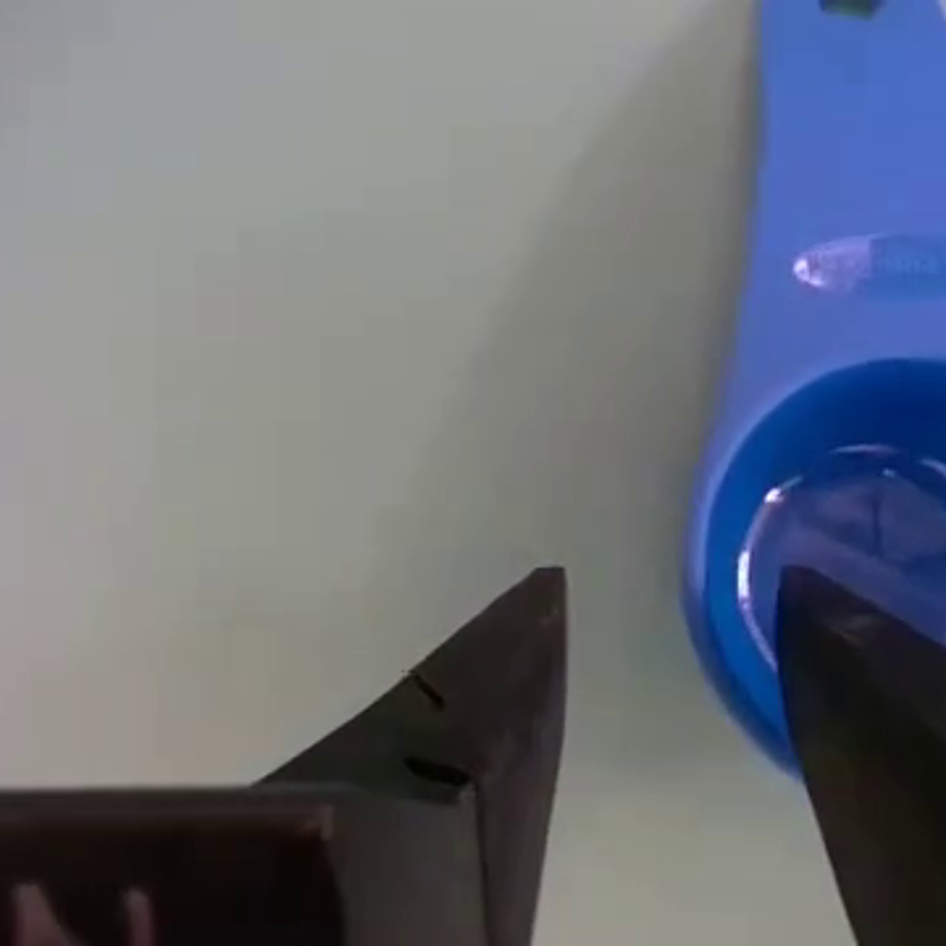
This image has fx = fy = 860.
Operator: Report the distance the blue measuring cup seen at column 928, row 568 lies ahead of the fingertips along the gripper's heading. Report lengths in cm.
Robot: The blue measuring cup seen at column 928, row 568: 1.9 centimeters.
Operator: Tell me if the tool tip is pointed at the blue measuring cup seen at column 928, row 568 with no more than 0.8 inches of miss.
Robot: No.
